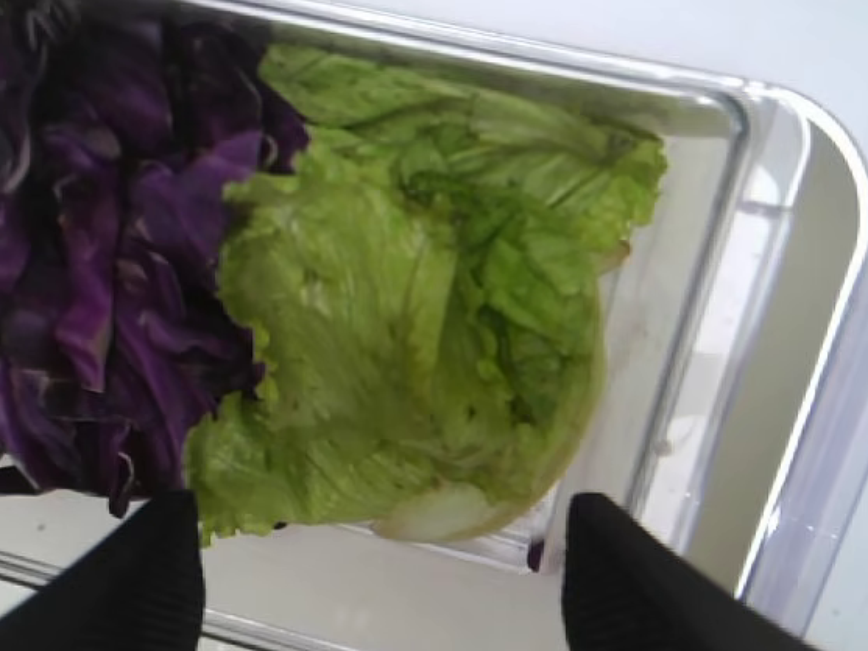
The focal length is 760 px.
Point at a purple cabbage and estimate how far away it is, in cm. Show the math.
Pixel: (63, 217)
Endpoints: (47, 489), (112, 20)
Size in the image = √((112 − 47)² + (489 − 20)²) = 473 px
Actual size ≈ 11.7 cm
Distance from the camera = focal length × actual size / size in the image = 760 × 11.7 / 473 = 18.8 cm
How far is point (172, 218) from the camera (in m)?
0.18
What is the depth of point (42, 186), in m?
0.17
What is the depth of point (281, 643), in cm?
22.8
